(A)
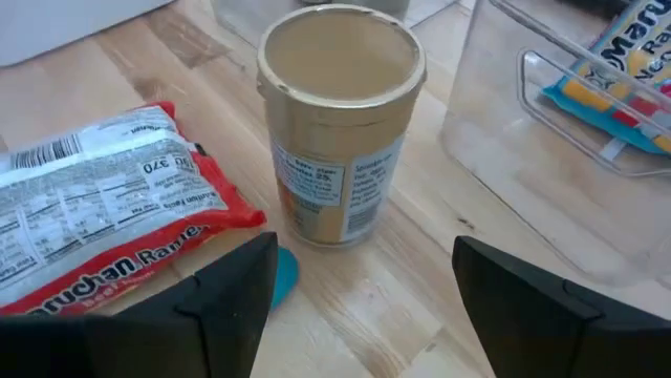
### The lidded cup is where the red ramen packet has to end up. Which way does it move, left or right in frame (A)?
right

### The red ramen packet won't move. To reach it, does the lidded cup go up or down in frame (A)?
down

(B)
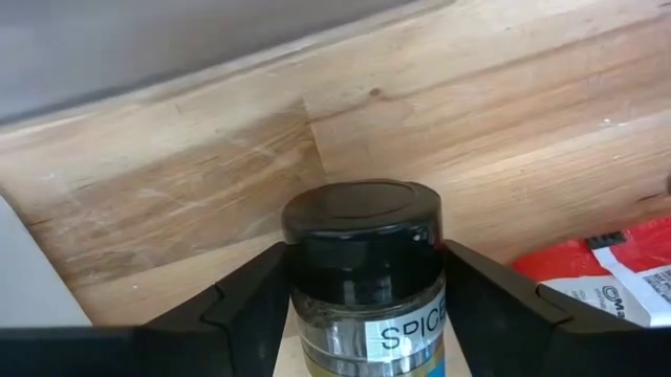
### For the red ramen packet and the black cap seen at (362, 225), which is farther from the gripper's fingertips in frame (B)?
the red ramen packet

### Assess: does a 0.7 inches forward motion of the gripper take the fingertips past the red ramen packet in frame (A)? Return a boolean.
false

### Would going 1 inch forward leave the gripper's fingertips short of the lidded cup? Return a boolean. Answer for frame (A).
false

